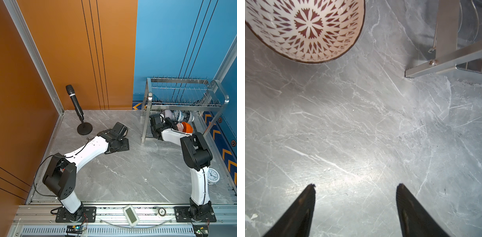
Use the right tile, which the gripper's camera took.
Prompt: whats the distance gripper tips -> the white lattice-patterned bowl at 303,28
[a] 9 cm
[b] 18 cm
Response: b

